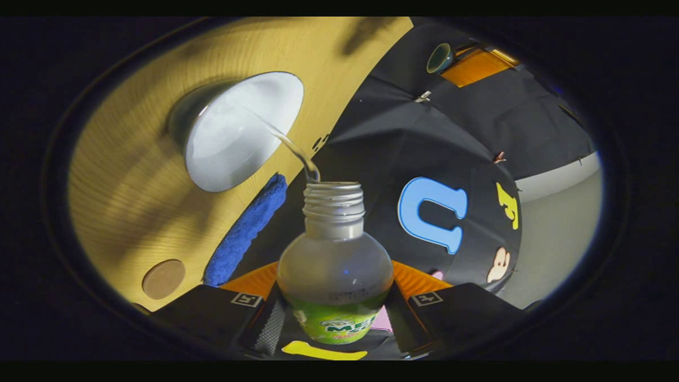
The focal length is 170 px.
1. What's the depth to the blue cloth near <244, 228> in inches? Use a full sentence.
The blue cloth near <244, 228> lies at roughly 10.3 inches from the camera.
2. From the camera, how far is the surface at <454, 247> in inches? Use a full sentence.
The picture puts the surface at <454, 247> at a depth of 18.4 inches.
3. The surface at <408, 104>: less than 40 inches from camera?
yes
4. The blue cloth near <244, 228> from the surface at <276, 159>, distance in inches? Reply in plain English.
Straight-line distance, the blue cloth near <244, 228> to the surface at <276, 159>: 6.1 inches.
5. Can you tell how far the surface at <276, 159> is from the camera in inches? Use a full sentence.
From the viewpoint of this photo, the surface at <276, 159> is 11.7 inches away.
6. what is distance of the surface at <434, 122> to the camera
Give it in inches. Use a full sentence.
The camera sees the surface at <434, 122> at a depth of 21.4 inches.
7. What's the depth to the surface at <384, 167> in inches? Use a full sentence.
The surface at <384, 167> appears at a camera distance of 25.0 inches.
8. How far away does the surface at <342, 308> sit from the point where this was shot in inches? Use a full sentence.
Relative to the camera, the surface at <342, 308> sits at a depth of 2.8 inches.
